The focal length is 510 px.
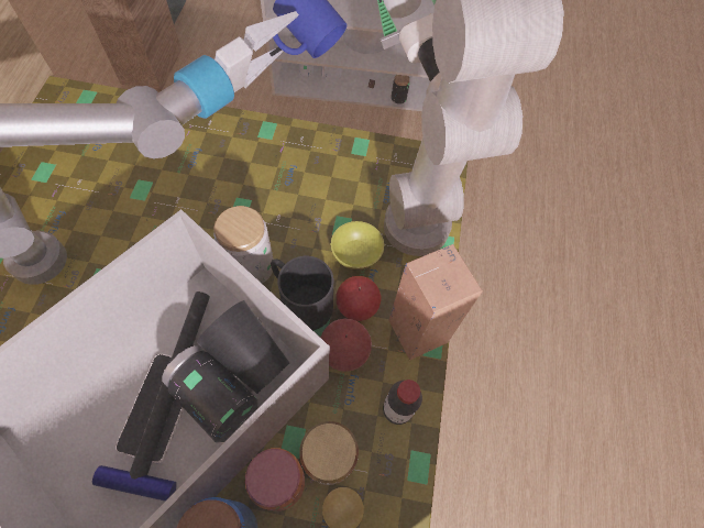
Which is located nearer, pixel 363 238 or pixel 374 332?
pixel 374 332

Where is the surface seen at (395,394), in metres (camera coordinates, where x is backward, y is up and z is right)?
(-0.703, -0.180, 0.060)

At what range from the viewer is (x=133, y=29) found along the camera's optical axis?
189.2cm

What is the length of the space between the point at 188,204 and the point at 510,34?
658 mm

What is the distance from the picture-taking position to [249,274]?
0.70 meters

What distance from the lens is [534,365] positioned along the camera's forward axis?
1.69 metres

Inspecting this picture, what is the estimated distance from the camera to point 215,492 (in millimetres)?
706

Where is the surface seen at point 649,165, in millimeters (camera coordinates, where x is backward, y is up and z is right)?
(-2098, 405, 1224)

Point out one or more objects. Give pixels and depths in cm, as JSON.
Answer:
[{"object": "jar", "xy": [209, 393], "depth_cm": 68.5}, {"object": "bottle", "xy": [402, 402], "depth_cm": 69.4}, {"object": "mug", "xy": [310, 25], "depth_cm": 80.3}, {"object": "ball", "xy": [342, 508], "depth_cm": 67.8}]

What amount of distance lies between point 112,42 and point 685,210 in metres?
2.33

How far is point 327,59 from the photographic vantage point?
201.9 cm

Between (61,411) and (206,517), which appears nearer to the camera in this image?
(206,517)

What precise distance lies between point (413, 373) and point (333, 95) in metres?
1.64

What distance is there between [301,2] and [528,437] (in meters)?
1.39

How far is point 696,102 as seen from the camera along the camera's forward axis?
227.1 cm

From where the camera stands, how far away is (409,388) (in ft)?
2.25

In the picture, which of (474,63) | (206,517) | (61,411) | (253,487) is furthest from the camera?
(61,411)

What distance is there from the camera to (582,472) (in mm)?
1548
